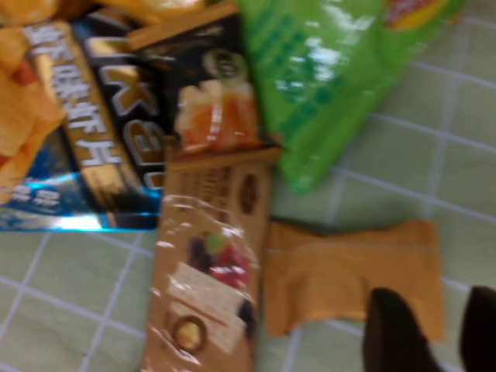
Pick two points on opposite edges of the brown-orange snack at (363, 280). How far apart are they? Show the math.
Physical size ≈ 8.9 cm
Endpoints: (263, 282), (440, 279)
Apparent size = sqrt((440 - 263)^2 + (282 - 279)^2) = 177 px
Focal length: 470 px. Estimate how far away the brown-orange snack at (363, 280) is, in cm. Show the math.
Depth = focal length * physical size / apparent size = 470 * 8.9 / 177 = 23.6 cm
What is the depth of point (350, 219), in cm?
26.0
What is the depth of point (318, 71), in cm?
23.0
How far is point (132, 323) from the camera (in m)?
0.248
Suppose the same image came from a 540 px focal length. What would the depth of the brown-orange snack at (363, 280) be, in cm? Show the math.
Depth = focal length * physical size / apparent size = 540 * 8.9 / 177 = 27.2 cm
